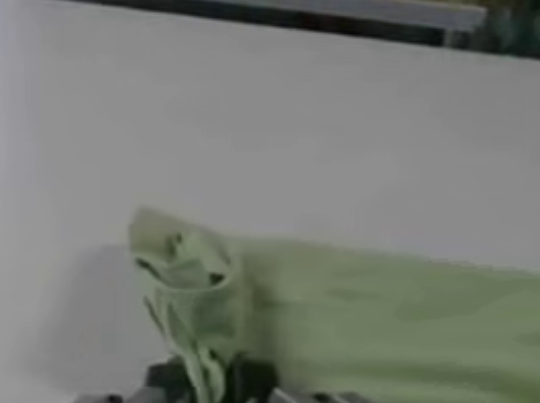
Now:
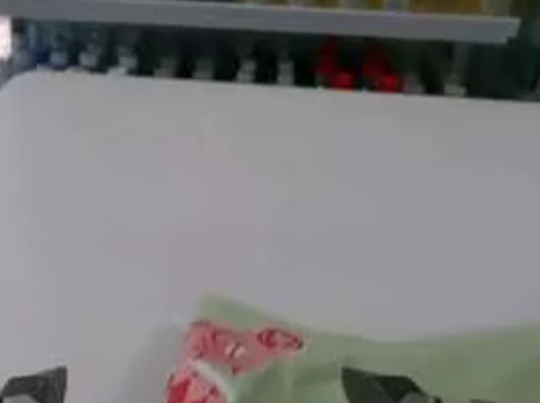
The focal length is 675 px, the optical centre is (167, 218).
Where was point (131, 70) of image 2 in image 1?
hidden
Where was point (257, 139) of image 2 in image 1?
[146, 49]
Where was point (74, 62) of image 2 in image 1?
hidden
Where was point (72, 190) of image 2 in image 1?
out of view
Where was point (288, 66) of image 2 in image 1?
hidden
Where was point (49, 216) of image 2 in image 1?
out of view
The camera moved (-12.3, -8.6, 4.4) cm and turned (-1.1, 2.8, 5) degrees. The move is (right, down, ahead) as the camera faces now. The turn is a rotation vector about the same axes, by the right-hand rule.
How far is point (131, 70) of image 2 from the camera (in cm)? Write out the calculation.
Match in image 1: hidden, so can't triangulate
Estimated depth ≈ 119.7 cm
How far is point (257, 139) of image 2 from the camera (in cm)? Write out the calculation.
Match in image 1: (146, 49)
Lens distortion: small
Without the rotation = (146, 49) rotated by (1.1, -2.8, -5) degrees = (97, 39)
Shift in x = 97 - 257 = -160 px
Pixels from centre = 97 - 167 = -70 px
Depth = (focal length · move right - pixels from centre · move ahead) / shift = (675 · (-12.3) - (-70) · 4.4) / (-160) = (-8302.5 - (-308)) / (-160) = -7994.5 / (-160) = 50.0 cm
